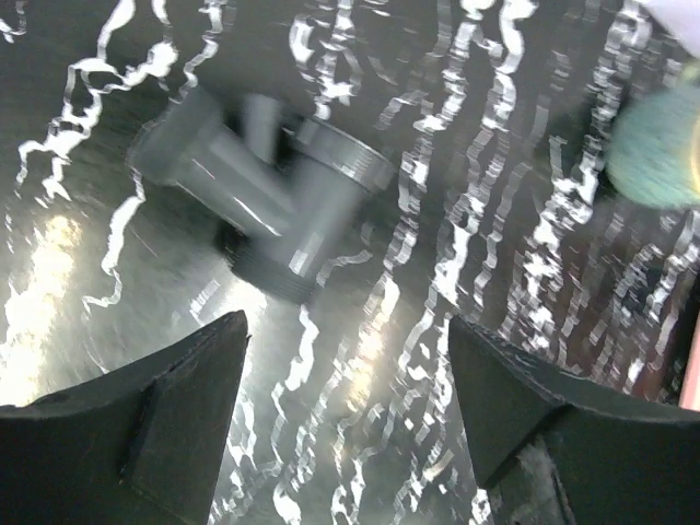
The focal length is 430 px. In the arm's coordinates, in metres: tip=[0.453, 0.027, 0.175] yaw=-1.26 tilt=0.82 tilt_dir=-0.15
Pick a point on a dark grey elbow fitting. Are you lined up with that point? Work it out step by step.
Dark grey elbow fitting: pixel (292, 213)
Spot straight below the gripper: (267, 273)
Gap right in the image ≈ 0.015 m
Gap up in the image ≈ 0.034 m
Image right, in the arm's axes = (cos(yaw), sin(yaw)) = (cos(-1.26), sin(-1.26)) = (0.306, -0.952)
Image up, in the arm's axes = (-sin(yaw), cos(yaw)) = (0.952, 0.306)
Move = gap right × image right + gap up × image up = 0.015 × (0.306, -0.952) + 0.034 × (0.952, 0.306) = (0.037, -0.004) m
New position = tip + move = (0.453, 0.027) + (0.037, -0.004) = (0.490, 0.023) m
Distance to move = √(0.037² + (-0.004)²) = 0.037 m
Lined up (within 0.02 m)? 0.037 ≥ 0.02, so no
